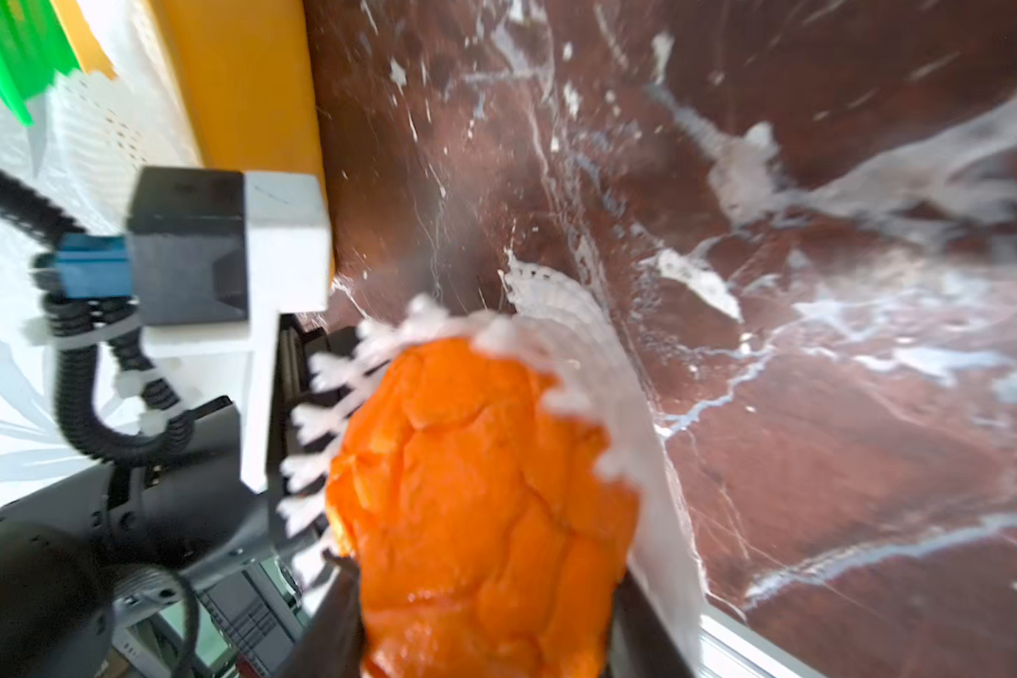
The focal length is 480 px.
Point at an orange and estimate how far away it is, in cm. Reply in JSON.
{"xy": [478, 521], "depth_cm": 7.4}
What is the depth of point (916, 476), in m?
0.12
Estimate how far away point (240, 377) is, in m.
0.15
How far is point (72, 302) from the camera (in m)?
0.12
